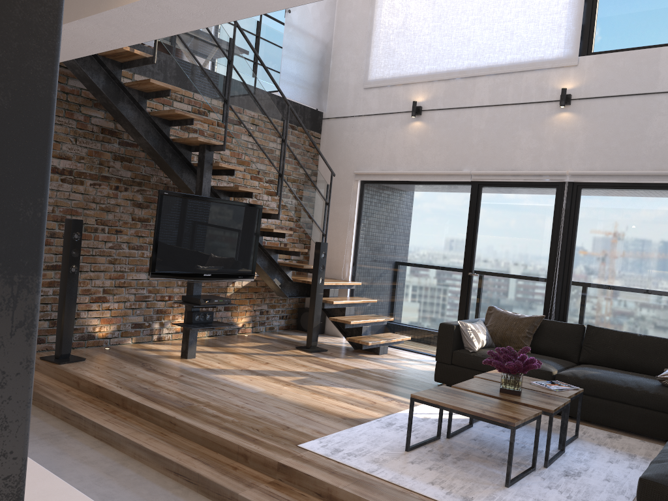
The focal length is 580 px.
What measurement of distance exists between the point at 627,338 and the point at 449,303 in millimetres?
2058

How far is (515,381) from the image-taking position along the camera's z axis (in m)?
3.69

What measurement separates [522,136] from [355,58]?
2561mm

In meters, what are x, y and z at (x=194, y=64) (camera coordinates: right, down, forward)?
(-1.20, -1.67, 4.96)

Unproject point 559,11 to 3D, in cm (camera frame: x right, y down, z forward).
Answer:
(231, -254, 592)

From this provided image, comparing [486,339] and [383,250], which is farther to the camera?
[383,250]

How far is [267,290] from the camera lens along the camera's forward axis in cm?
730

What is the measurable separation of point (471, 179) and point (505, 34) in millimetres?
1586

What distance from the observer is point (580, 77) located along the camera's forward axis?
5777 mm

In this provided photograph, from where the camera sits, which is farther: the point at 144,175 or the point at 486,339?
the point at 144,175

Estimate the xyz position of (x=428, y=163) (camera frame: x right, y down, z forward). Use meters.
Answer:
(1.11, -1.13, 6.81)

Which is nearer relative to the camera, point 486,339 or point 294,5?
point 294,5

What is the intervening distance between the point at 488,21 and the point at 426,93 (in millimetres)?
1016

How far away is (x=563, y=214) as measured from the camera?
19.1ft

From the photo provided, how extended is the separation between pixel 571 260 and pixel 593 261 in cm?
20

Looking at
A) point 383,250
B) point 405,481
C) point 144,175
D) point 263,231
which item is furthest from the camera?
point 383,250

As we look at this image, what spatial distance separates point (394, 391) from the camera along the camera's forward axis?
4.95 metres

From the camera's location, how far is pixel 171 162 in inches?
215

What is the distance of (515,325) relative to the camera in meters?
5.41

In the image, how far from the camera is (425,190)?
22.6ft

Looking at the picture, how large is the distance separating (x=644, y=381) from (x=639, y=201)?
1.90 meters

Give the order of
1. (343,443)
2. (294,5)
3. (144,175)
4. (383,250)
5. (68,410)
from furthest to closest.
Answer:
(383,250), (144,175), (68,410), (343,443), (294,5)

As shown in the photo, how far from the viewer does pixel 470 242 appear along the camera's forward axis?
6.49 m
